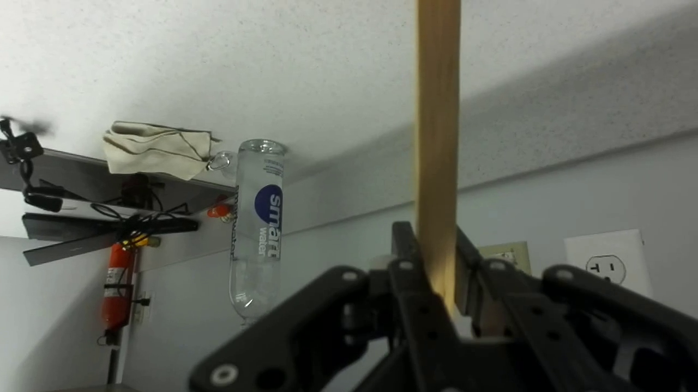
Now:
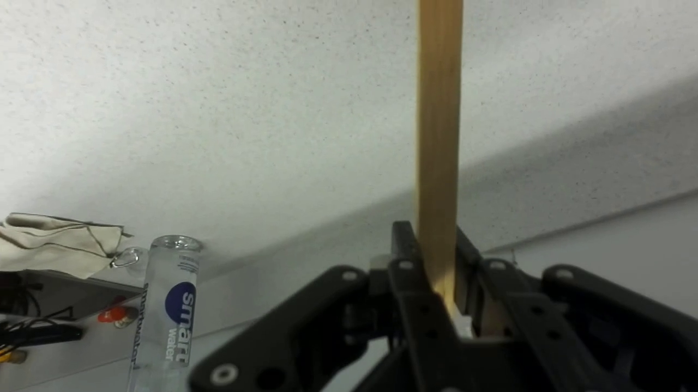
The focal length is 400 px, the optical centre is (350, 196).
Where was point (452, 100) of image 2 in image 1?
moved
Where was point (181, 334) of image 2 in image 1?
[271, 232]
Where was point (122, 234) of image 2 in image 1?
[211, 139]
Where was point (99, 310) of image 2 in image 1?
[208, 207]
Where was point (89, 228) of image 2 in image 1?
[181, 134]
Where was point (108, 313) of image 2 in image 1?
[214, 210]
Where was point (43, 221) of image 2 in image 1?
[141, 128]
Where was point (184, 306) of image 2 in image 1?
[272, 207]
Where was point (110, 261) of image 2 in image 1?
[206, 164]
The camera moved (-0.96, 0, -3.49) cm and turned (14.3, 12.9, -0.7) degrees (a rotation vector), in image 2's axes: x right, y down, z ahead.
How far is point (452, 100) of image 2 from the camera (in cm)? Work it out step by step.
In image 1: it moved, so can't triangulate
Depth ≈ 12.7 cm
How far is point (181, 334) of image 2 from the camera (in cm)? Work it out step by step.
In image 1: (271, 232)
Lens distortion: small
Corrected for the turn = (271, 232) rotated by (-14.3, -12.9, 0.7) degrees = (162, 343)
Shift in x = 162 - 181 = -19 px
Pixels from centre = 162 - 350 = -188 px
Depth = (focal length · move right - pixels from centre · move ahead) / shift = (400 · (-0.96) - (-188) · (-3.49)) / (-19) = (-384 - 656.12) / (-19) = -1040.12 / (-19) = 54.7 cm
